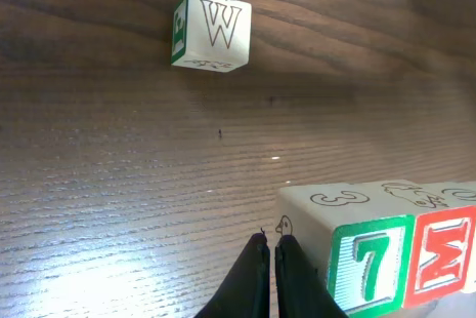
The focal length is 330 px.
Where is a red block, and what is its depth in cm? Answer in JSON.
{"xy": [443, 232], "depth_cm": 10.0}
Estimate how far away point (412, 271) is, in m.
0.096
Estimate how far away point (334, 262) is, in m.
0.082
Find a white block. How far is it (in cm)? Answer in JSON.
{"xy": [212, 25], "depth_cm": 15.1}
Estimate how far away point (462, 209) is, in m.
0.103
